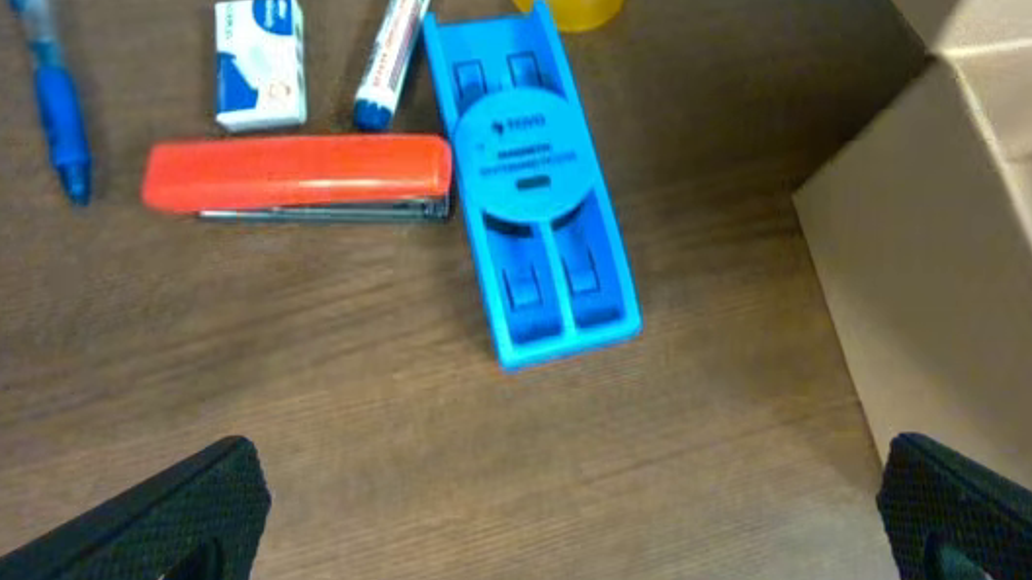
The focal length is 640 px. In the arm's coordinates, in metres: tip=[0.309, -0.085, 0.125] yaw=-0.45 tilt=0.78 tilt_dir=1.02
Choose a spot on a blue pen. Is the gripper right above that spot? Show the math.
Blue pen: pixel (43, 77)
Where the gripper would land: (536, 460)
Gap right in the picture ≈ -0.190 m
Gap up in the picture ≈ 0.134 m
Picture right, in the arm's axes = (cos(yaw), sin(yaw)) = (cos(-0.45), sin(-0.45)) = (0.900, -0.435)
Picture up, in the arm's axes = (-sin(yaw), cos(yaw)) = (0.435, 0.900)
Move = gap right × picture right + gap up × picture up = -0.190 × (0.900, -0.435) + 0.134 × (0.435, 0.900) = (-0.113, 0.203) m
New position = tip + move = (0.309, -0.085) + (-0.113, 0.203) = (0.196, 0.118) m
Length of the move = √((-0.113)² + 0.203²) = 0.232 m
Lined up (within 0.02 m)? 0.232 ≥ 0.02, so no
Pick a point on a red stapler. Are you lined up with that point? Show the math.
Red stapler: pixel (300, 178)
Where the gripper would land: (536, 460)
Gap right in the picture ≈ -0.084 m
Gap up in the picture ≈ 0.088 m
Picture right, in the arm's axes = (cos(yaw), sin(yaw)) = (cos(-0.45), sin(-0.45)) = (0.900, -0.435)
Picture up, in the arm's axes = (-sin(yaw), cos(yaw)) = (0.435, 0.900)
Move = gap right × picture right + gap up × picture up = -0.084 × (0.900, -0.435) + 0.088 × (0.435, 0.900) = (-0.037, 0.116) m
New position = tip + move = (0.309, -0.085) + (-0.037, 0.116) = (0.272, 0.031) m
Length of the move = √((-0.037)² + 0.116²) = 0.122 m
Lined up (within 0.02 m)? 0.122 ≥ 0.02, so no
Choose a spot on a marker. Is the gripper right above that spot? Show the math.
Marker: pixel (403, 8)
Where the gripper would land: (536, 460)
Gap right in the picture ≈ -0.061 m
Gap up in the picture ≈ 0.174 m
Picture right, in the arm's axes = (cos(yaw), sin(yaw)) = (cos(-0.45), sin(-0.45)) = (0.900, -0.435)
Picture up, in the arm's axes = (-sin(yaw), cos(yaw)) = (0.435, 0.900)
Move = gap right × picture right + gap up × picture up = -0.061 × (0.900, -0.435) + 0.174 × (0.435, 0.900) = (0.021, 0.183) m
New position = tip + move = (0.309, -0.085) + (0.021, 0.183) = (0.330, 0.098) m
Length of the move = √(0.021² + 0.183²) = 0.184 m
Lined up (within 0.02 m)? 0.184 ≥ 0.02, so no
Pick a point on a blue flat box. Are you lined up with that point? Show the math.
Blue flat box: pixel (538, 184)
Where the gripper would land: (536, 460)
Gap right in the picture ≈ -0.004 m
Gap up in the picture ≈ 0.095 m
Picture right, in the arm's axes = (cos(yaw), sin(yaw)) = (cos(-0.45), sin(-0.45)) = (0.900, -0.435)
Picture up, in the arm's axes = (-sin(yaw), cos(yaw)) = (0.435, 0.900)
Move = gap right × picture right + gap up × picture up = -0.004 × (0.900, -0.435) + 0.095 × (0.435, 0.900) = (0.038, 0.087) m
New position = tip + move = (0.309, -0.085) + (0.038, 0.087) = (0.347, 0.002) m
Length of the move = √(0.038² + 0.087²) = 0.095 m
Lined up (within 0.02 m)? 0.095 ≥ 0.02, so no
